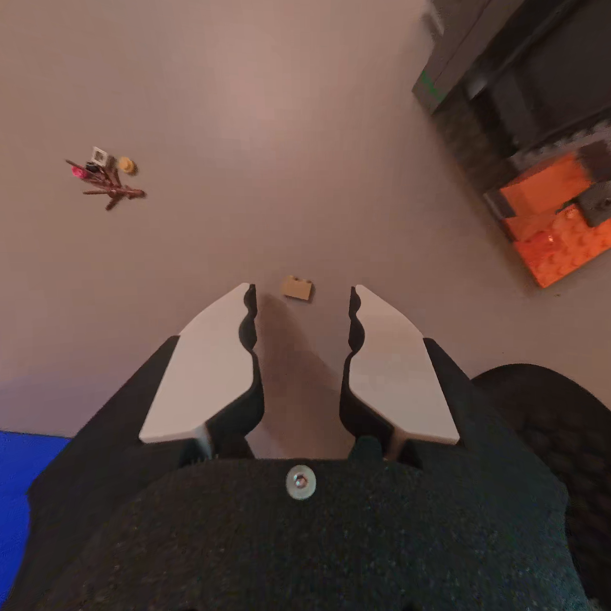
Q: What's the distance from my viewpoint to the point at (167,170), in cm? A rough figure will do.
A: 15 centimeters
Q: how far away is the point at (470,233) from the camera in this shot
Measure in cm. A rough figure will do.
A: 14 centimeters
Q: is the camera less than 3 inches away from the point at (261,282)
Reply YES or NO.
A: NO
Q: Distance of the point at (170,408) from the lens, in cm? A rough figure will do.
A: 7 centimeters
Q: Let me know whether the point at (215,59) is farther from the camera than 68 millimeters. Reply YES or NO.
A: YES
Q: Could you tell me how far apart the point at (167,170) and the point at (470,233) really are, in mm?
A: 175 millimeters
